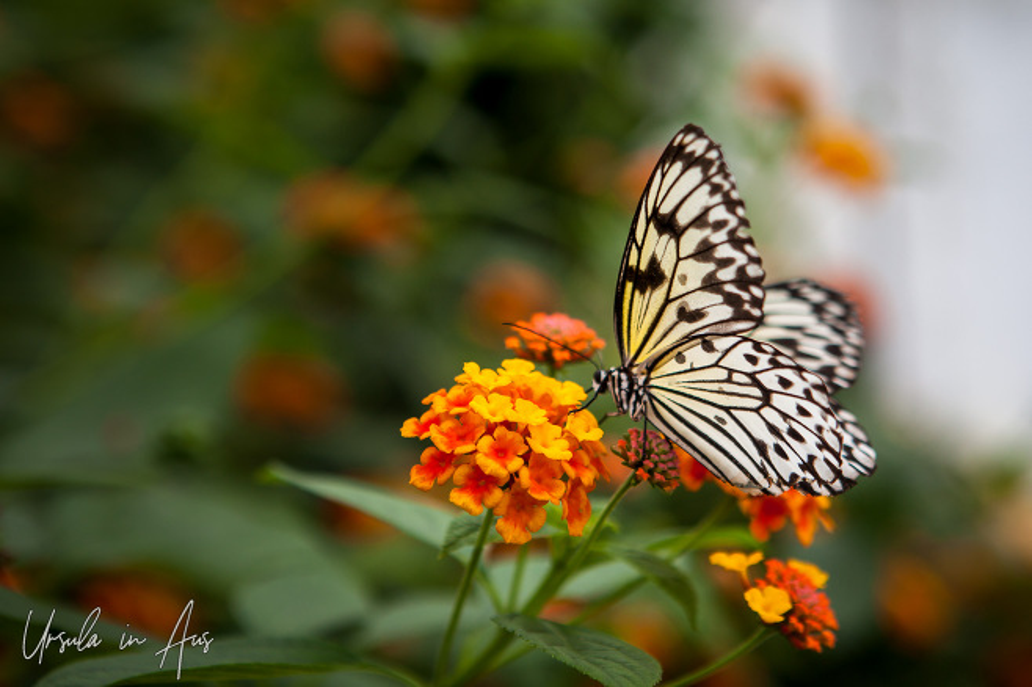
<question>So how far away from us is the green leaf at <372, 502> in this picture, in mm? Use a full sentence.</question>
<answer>The green leaf at <372, 502> is at a depth of 232 mm.</answer>
